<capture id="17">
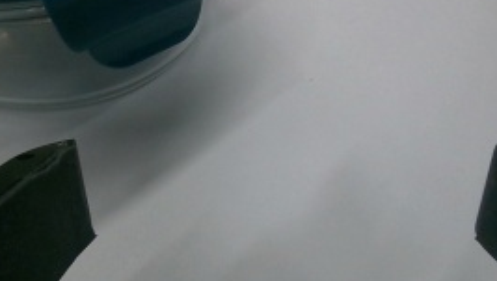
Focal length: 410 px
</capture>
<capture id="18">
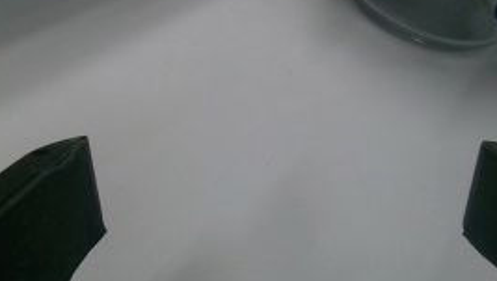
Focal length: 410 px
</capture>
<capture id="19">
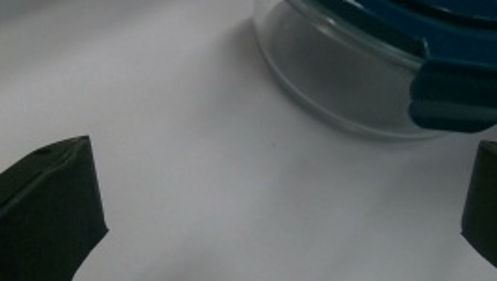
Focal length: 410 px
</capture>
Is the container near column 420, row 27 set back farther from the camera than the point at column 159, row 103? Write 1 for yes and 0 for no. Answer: 0
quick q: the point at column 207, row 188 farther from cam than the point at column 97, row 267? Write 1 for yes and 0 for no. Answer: 1
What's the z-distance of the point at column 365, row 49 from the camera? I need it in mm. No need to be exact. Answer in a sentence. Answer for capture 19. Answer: The depth at the point at column 365, row 49 is 141 millimetres.
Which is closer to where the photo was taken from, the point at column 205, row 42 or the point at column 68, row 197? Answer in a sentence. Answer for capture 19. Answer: Comparing the point at column 205, row 42 and the point at column 68, row 197, the smaller distance from the camera belongs to the point at column 68, row 197.
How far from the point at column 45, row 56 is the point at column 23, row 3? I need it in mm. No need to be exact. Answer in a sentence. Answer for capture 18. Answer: The estimated distance from the point at column 45, row 56 to the point at column 23, row 3 is 42 millimetres.
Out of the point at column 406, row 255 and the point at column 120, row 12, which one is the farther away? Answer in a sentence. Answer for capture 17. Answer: Out of the point at column 406, row 255 and the point at column 120, row 12, the one further from the camera is the point at column 406, row 255.
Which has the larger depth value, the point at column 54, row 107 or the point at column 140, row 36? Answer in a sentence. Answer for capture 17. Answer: Of the point at column 54, row 107 and the point at column 140, row 36, the one sitting further away is the point at column 54, row 107.
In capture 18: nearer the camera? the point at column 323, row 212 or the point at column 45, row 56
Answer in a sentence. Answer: From the camera's viewpoint, the closer of the point at column 323, row 212 and the point at column 45, row 56 is the point at column 323, row 212.
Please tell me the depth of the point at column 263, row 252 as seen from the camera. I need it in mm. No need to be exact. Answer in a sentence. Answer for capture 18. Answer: The point at column 263, row 252 lies at roughly 149 millimetres from the camera.
